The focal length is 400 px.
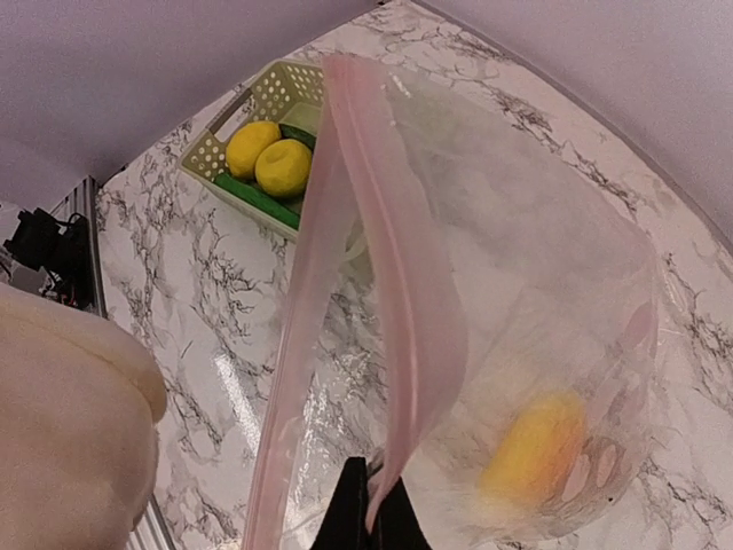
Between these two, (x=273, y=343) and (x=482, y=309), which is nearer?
(x=482, y=309)

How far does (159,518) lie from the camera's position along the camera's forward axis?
1.171 feet

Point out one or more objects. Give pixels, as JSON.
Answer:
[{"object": "orange-yellow fruit", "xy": [533, 453]}, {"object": "pink zipper", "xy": [395, 287]}]

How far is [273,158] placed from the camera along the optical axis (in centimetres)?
44.5

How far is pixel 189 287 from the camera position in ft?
1.553

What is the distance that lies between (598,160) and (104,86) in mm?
786

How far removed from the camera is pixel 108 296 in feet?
1.689

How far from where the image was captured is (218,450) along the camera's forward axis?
37.6 centimetres

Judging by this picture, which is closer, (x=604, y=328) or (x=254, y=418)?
(x=604, y=328)

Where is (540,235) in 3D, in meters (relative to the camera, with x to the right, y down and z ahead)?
(0.184, -0.036, 0.367)

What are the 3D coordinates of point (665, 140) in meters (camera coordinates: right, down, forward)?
(0.365, -0.155, 0.350)

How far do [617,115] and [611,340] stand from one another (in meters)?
0.295

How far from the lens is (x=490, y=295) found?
351 millimetres

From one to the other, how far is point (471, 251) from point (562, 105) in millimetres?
262

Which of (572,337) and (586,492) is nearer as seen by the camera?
(586,492)

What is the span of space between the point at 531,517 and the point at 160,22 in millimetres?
848

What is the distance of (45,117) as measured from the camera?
53.0 centimetres

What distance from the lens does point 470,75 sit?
1.634ft
